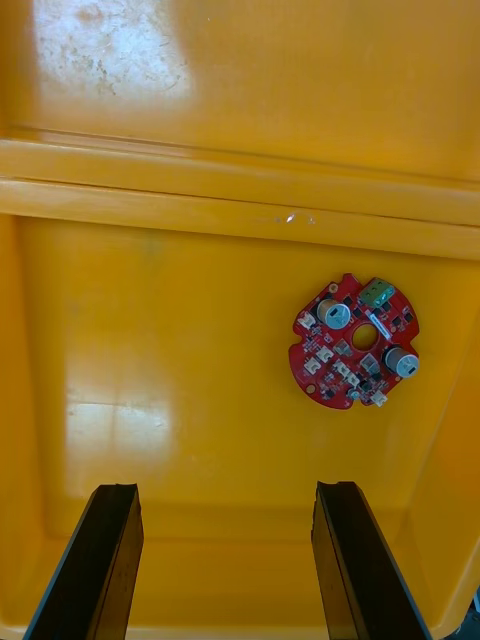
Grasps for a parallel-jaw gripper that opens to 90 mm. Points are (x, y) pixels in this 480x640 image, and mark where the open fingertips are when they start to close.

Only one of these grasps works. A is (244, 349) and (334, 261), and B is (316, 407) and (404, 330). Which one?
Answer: B

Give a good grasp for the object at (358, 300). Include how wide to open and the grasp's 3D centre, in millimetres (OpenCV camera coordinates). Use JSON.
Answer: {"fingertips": [[280, 344], [413, 336]], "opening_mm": 90, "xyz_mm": [78, 20, 260]}

